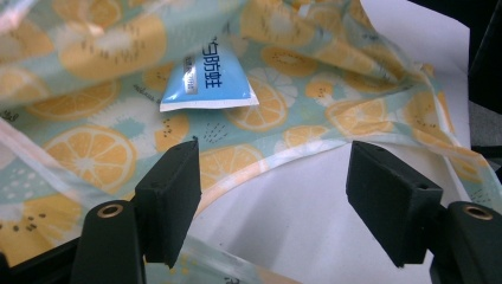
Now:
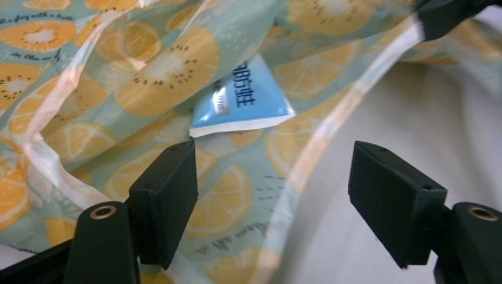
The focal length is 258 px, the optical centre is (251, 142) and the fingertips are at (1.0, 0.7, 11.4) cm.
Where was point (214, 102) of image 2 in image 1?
[185, 81]
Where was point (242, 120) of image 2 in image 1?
[209, 99]
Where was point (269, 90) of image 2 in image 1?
[235, 75]
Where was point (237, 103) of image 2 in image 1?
[206, 85]
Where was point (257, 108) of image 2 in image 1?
[224, 90]
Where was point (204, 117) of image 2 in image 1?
[174, 94]
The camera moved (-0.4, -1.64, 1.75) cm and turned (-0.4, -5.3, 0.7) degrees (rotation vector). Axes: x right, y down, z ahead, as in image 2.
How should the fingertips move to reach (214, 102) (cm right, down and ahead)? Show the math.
Same point in image 1: (185, 81)
Lens distortion: small
With the camera's turn undone = (185, 81) rotated by (0.4, 5.3, -0.7) degrees = (209, 81)
Disparity in y = 81 - 102 = -21 px
Pixels from centre = 81 - 142 = -61 px
Depth = (focal length × move down - pixels from centre × move ahead) / disparity = (258 × (-1.64) - (-61) × 1.75) / (-21) = (-423.12 - (-106.75)) / (-21) = -316.37 / (-21) = 15.1 cm
Right of the camera = (x - centre x) × depth / focal length = (214 - 251) × 15.1 / 258 = -2.2 cm
Down from the camera = (y - centre y) × depth / focal length = (102 - 142) × 15.1 / 258 = -2.3 cm
From the fingertips = (right, down, depth) - fingertips = (-2.2, -2.3, 15.1) - (1.0, 0.7, 11.4) = (-3.2, -3.0, 3.7) cm
Would closing now pinch that exact spot? no
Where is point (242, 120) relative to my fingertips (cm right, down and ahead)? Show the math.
Same point in image 1: (209, 99)
Lens distortion: small
With the camera's turn undone = (209, 99) rotated by (0.4, 5.3, -0.7) degrees = (233, 98)
Disparity in y = 98 - 120 = -22 px
Pixels from centre = 98 - 142 = -44 px
Depth = (focal length × move down - pixels from centre × move ahead) / disparity = (258 × (-1.64) - (-44) × 1.75) / (-22) = (-423.12 - (-77)) / (-22) = -346.12 / (-22) = 15.7 cm
Right of the camera = (x - centre x) × depth / focal length = (242 - 251) × 15.7 / 258 = -0.5 cm
Down from the camera = (y - centre y) × depth / focal length = (120 - 142) × 15.7 / 258 = -1.3 cm
From the fingertips = (right, down, depth) - fingertips = (-0.5, -1.3, 15.7) - (1.0, 0.7, 11.4) = (-1.5, -2.0, 4.3) cm
Would closing now pinch that exact spot? no
